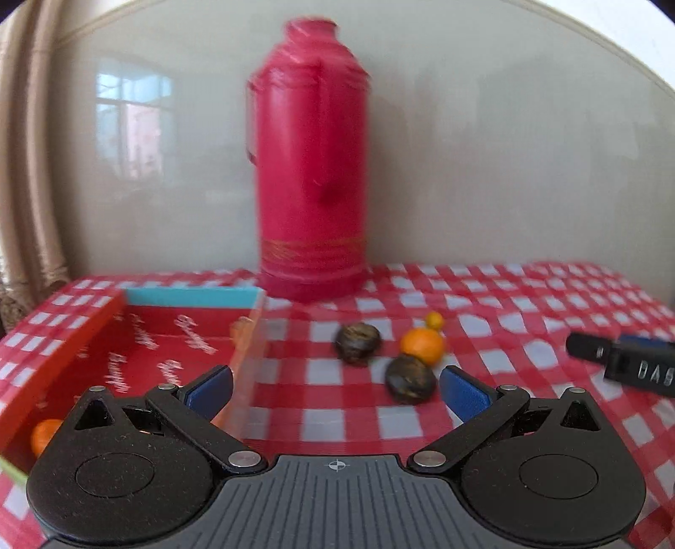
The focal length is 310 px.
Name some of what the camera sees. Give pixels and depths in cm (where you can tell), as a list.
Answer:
- curtain [25, 168]
- red box [105, 320]: 25.3 cm
- tall red thermos [312, 168]: 31.8 cm
- small yellow fruit [434, 320]
- orange [44, 435]

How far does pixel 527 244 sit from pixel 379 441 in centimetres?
50.6

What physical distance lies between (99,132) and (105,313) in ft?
1.38

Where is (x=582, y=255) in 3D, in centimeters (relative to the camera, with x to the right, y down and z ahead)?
(53.6, -8.0, 53.1)

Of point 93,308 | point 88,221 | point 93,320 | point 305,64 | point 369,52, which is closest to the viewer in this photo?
point 93,320

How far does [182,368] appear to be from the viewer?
264 millimetres

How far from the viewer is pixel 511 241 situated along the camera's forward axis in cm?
52.1

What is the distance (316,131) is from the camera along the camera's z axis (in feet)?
0.99

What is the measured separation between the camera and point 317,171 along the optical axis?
318 millimetres

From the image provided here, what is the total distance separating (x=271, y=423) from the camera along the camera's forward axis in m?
0.22

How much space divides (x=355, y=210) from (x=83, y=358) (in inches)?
13.27

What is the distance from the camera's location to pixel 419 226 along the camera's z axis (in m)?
0.51

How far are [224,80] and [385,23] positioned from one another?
0.912 feet

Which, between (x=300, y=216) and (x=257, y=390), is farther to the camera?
(x=300, y=216)

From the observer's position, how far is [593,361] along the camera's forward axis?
13.5 centimetres

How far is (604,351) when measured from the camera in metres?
0.13

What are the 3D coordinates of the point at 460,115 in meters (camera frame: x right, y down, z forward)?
(0.203, -0.290, 0.433)

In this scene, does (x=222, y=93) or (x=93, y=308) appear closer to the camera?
(x=93, y=308)
